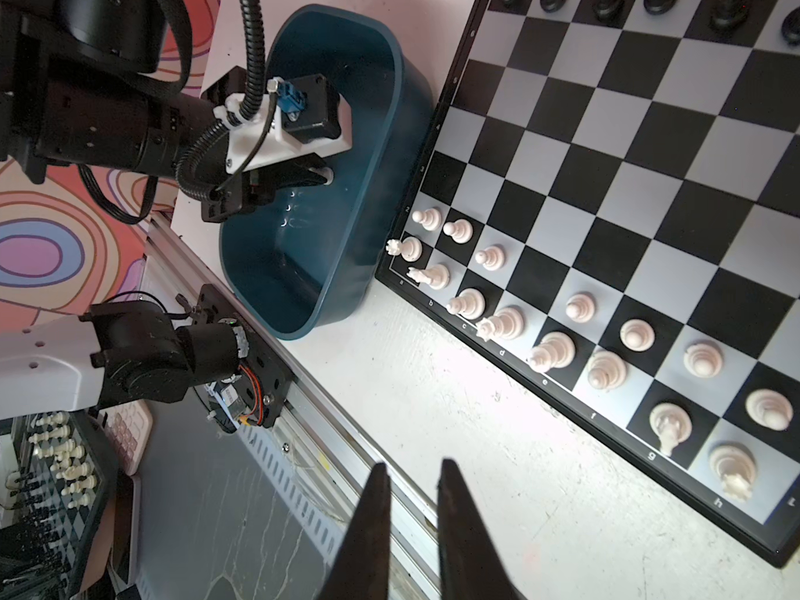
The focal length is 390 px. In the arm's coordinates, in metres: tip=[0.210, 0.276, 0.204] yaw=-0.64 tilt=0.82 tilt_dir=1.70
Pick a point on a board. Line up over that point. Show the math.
Board: pixel (737, 182)
Spot straight below the gripper: (576, 369)
Gap right in the picture ~ 0.080 m
Gap up in the picture ~ 0.094 m
Picture right, in the arm's axes = (cos(yaw), sin(yaw)) = (cos(-0.64), sin(-0.64)) = (0.802, -0.597)
Picture up, in the arm's axes = (-sin(yaw), cos(yaw)) = (0.597, 0.802)
Move = gap right * picture right + gap up * picture up = 0.080 * (0.802, -0.597) + 0.094 * (0.597, 0.802) = (0.120, 0.028) m
Goal = tip + move = (0.210, 0.276) + (0.120, 0.028) = (0.330, 0.304) m
Distance to move = sqrt(0.120**2 + 0.028**2) = 0.123 m
Lined up to begin with (within 0.02 m)? 0.123 >= 0.02, so no
